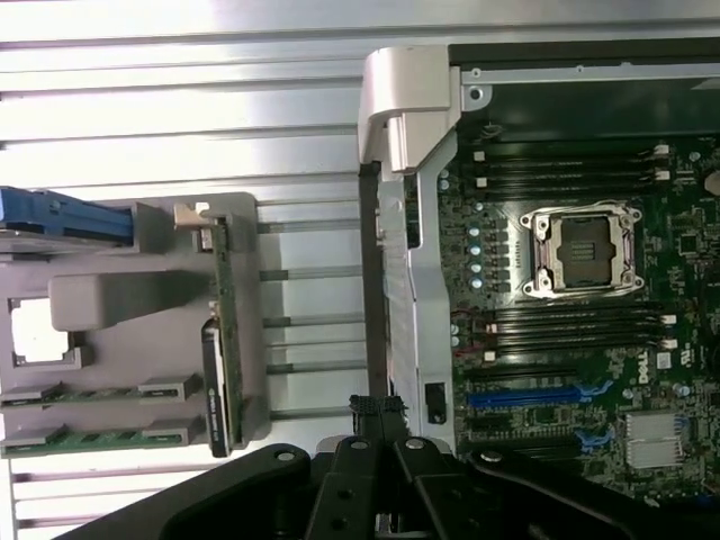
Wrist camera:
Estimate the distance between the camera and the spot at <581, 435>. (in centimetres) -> 36.3
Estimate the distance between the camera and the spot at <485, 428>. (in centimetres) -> 36.4
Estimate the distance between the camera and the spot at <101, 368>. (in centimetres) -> 36.3
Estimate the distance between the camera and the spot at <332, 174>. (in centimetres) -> 37.2
